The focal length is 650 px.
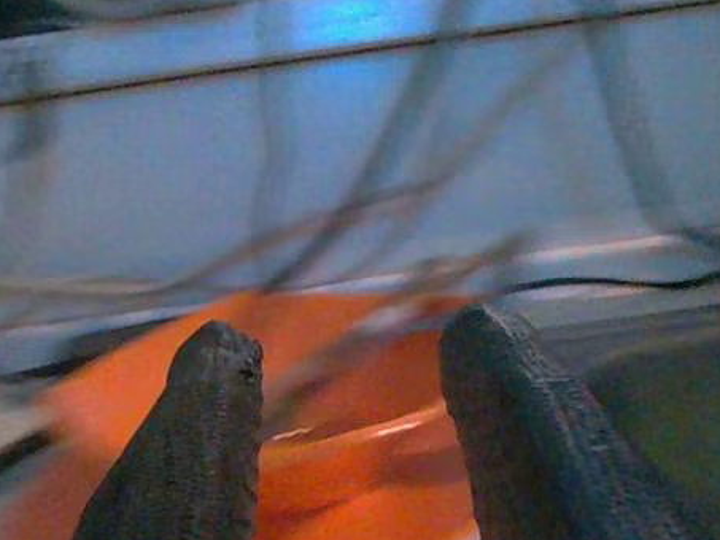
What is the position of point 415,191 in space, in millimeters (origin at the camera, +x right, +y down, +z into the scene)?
(39, -55, 467)

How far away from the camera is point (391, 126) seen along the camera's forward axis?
1.468 ft

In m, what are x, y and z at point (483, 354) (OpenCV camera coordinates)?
(0.016, 0.011, 0.087)

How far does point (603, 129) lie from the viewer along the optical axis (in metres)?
0.47

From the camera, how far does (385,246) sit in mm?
480

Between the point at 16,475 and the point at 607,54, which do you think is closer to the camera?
the point at 16,475

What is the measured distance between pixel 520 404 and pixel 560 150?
16.96 inches

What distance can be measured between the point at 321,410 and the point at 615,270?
0.969 feet

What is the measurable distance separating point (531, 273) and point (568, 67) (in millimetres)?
148

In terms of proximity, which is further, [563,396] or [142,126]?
[142,126]

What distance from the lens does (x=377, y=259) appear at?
482mm

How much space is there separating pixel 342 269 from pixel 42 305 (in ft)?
0.73

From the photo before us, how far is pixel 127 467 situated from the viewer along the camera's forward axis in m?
0.07

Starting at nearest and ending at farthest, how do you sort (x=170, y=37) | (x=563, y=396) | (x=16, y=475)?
(x=563, y=396) < (x=16, y=475) < (x=170, y=37)

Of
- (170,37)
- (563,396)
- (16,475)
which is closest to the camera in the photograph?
(563,396)

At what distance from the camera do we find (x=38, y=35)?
1.346ft

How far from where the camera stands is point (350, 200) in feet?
1.50

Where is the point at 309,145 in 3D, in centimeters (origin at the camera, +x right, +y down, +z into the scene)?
(-3.5, -8.5, 44.5)

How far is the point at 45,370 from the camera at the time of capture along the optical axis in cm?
44.1

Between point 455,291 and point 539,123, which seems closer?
point 455,291

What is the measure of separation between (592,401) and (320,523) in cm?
20.8

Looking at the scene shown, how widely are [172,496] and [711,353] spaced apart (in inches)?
17.54

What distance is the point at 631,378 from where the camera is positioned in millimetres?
412
